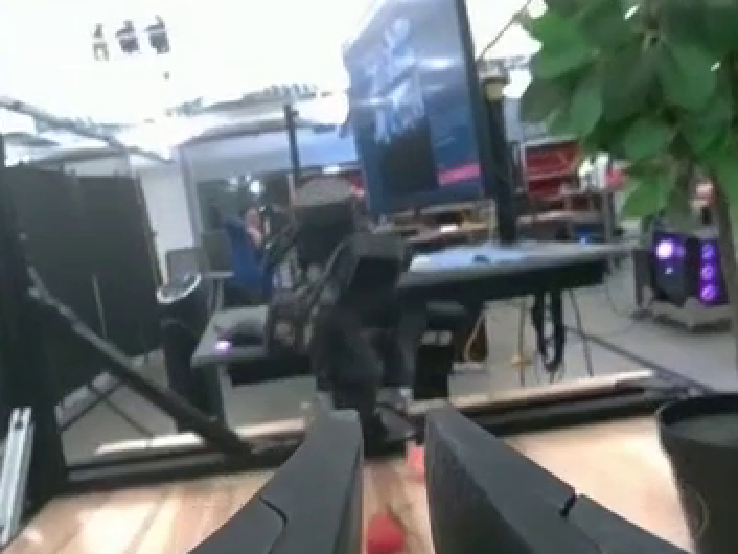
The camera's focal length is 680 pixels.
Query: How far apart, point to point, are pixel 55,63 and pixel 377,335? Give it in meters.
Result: 4.398 meters or so.
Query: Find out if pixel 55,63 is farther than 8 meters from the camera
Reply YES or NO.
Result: NO
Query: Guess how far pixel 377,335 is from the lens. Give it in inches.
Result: Roughly 24.1 inches from the viewpoint.
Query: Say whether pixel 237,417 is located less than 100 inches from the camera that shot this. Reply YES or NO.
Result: YES
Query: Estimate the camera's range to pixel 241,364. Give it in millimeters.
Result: Depth: 1105 millimeters.
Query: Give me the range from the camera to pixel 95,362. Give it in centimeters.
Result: 72.4 centimeters, roughly.
